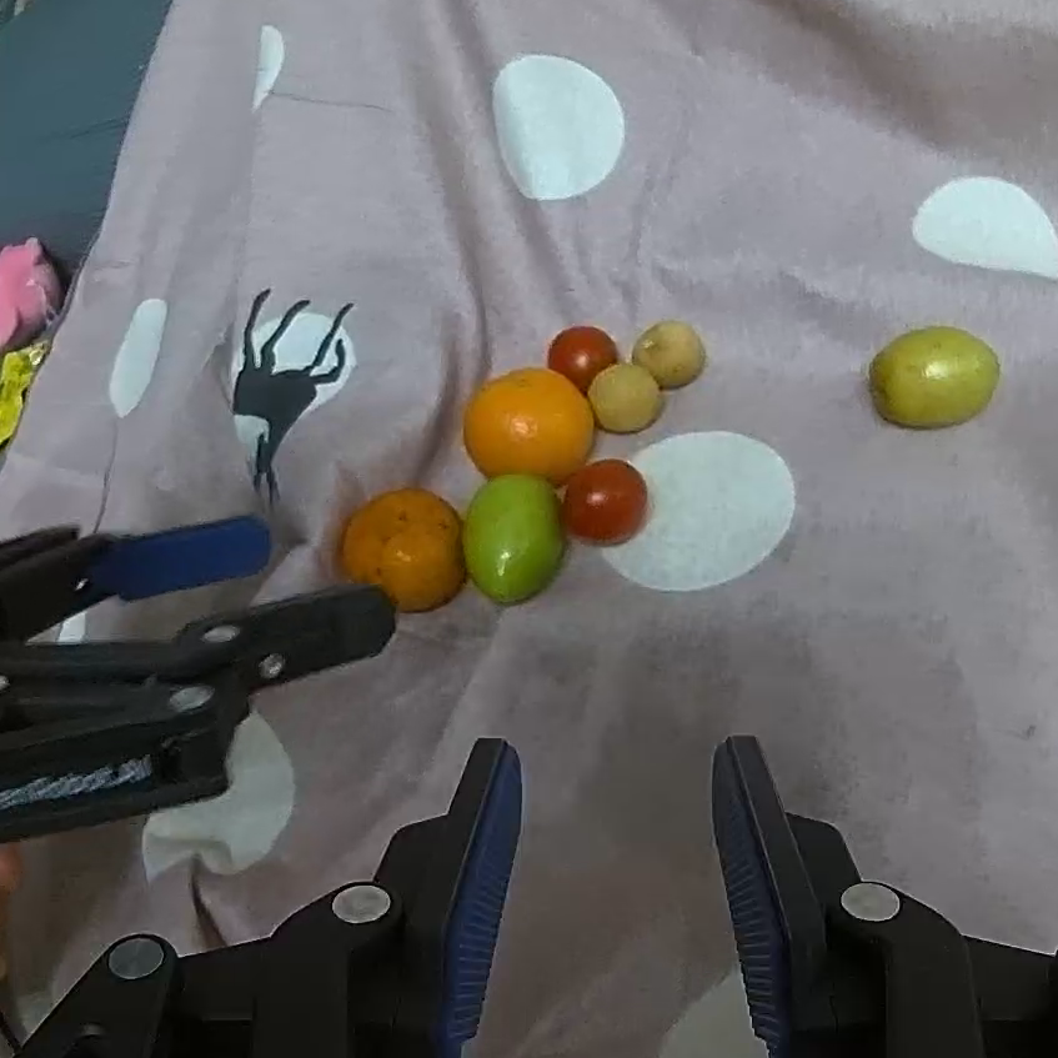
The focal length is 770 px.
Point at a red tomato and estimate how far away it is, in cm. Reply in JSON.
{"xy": [605, 501], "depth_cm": 24.2}
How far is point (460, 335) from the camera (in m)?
0.294
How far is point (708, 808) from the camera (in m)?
0.190
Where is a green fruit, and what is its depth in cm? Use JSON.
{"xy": [515, 546], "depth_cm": 23.3}
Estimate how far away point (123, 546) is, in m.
0.185
